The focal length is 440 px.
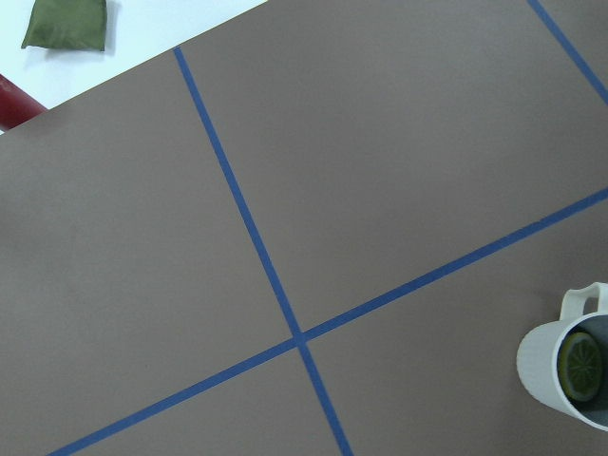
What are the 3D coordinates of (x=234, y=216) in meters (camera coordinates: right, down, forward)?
(-0.079, -0.016, 0.495)

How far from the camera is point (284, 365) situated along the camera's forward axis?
1.467ft

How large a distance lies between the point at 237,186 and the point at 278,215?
61mm

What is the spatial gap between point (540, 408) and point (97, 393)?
44.2 cm

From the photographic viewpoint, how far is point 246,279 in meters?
0.475

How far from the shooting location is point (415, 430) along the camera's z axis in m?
0.415

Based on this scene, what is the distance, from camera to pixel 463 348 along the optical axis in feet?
1.401

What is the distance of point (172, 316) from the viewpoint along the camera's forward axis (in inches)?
18.78

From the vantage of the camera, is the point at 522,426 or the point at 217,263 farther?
the point at 217,263

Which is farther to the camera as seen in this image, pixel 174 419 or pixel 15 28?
pixel 15 28

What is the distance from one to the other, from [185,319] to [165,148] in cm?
20.5

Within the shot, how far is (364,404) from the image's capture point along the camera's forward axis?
42.7 cm

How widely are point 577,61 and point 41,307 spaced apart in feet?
2.156

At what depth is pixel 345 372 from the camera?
1.433 feet

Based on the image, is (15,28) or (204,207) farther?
(15,28)

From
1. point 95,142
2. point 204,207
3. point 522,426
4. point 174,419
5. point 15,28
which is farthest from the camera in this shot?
point 15,28

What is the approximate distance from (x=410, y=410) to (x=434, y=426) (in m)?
0.025

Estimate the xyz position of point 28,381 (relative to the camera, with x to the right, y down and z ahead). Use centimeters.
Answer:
(-30.4, 16.6, 48.3)

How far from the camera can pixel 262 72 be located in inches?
21.08

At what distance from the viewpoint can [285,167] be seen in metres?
0.500

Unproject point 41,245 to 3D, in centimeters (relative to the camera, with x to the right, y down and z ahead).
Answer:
(-31.2, 1.8, 52.3)

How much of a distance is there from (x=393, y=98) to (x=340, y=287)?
8.77 inches

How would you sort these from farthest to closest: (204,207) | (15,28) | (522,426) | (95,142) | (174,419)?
(15,28) → (95,142) → (204,207) → (174,419) → (522,426)
